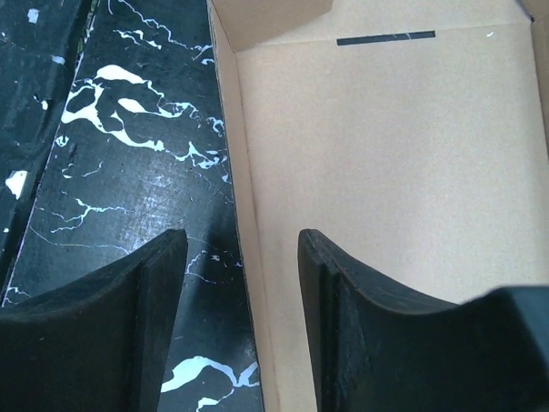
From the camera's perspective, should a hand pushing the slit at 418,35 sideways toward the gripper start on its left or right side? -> Right.
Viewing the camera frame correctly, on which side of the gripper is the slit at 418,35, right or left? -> Right.
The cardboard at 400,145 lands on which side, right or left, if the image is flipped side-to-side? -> Left.
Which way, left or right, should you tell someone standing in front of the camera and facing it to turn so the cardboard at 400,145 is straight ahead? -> Left.
